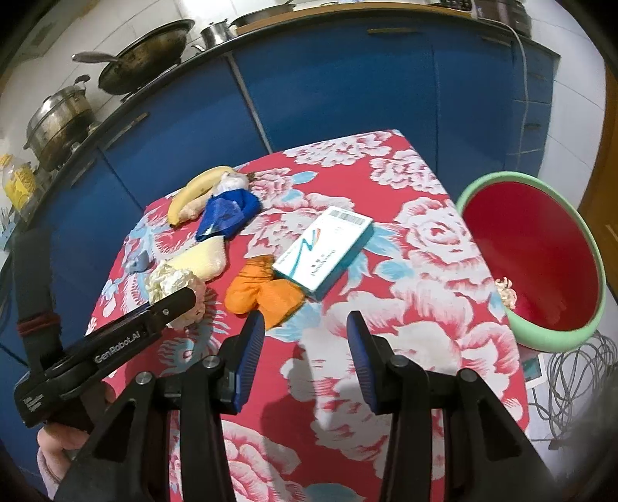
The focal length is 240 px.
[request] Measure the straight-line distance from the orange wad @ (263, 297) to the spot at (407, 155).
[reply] Approx. 10.8 inches.
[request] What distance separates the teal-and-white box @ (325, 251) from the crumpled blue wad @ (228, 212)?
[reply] Approx. 5.5 inches.
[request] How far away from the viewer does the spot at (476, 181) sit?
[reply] Approx. 9.6 inches.
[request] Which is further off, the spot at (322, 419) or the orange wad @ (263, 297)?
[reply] The orange wad @ (263, 297).
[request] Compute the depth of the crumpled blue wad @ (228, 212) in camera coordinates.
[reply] Approx. 10.7 inches.
